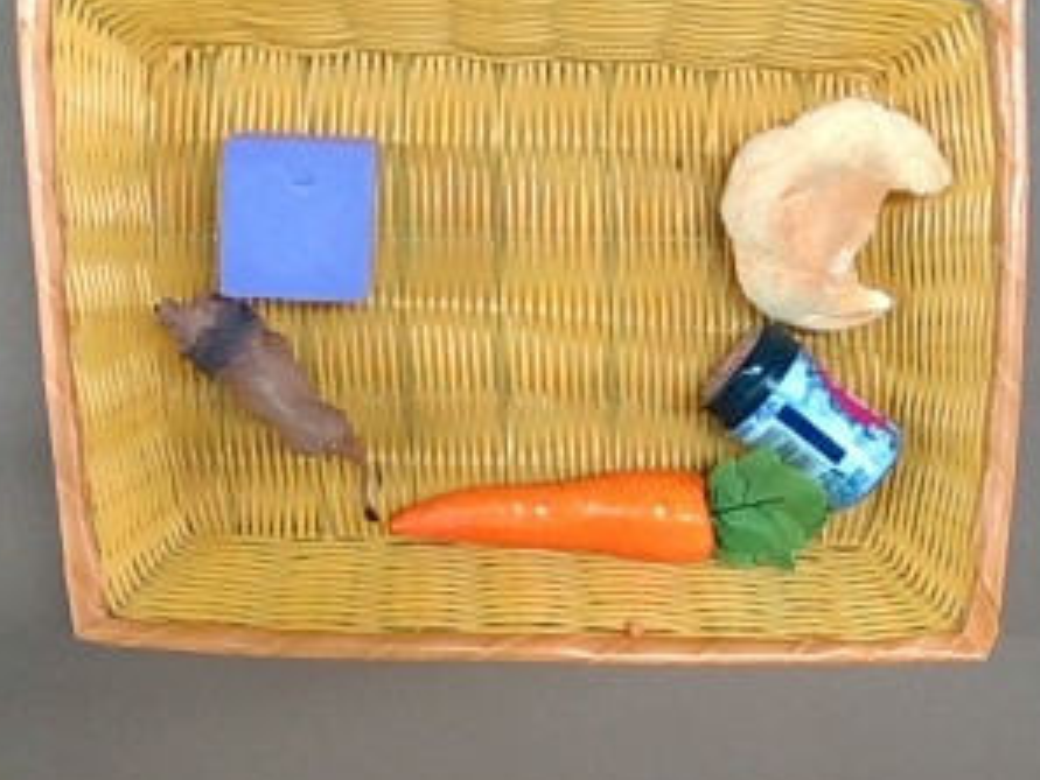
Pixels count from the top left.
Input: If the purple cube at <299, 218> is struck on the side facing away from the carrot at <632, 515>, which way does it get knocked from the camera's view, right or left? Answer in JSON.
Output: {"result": "right"}
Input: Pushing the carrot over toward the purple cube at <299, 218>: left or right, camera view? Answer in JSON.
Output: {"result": "left"}
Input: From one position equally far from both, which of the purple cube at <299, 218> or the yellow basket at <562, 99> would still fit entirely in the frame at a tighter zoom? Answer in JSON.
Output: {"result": "the purple cube"}
